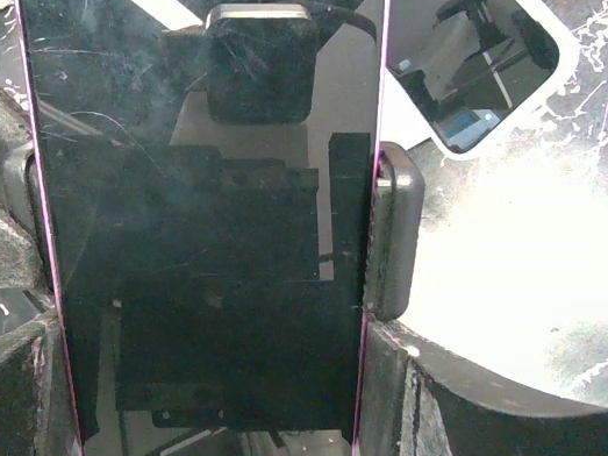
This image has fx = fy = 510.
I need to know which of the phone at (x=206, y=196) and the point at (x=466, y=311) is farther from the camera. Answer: point at (x=466, y=311)
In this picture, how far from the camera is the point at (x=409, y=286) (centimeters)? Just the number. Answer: 11.8
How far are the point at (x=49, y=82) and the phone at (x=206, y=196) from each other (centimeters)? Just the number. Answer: 3.8
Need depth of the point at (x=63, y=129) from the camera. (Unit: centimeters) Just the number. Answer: 9.6
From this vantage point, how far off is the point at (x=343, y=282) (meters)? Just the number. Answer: 0.114
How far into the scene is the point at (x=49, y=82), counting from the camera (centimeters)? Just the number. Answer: 9.3
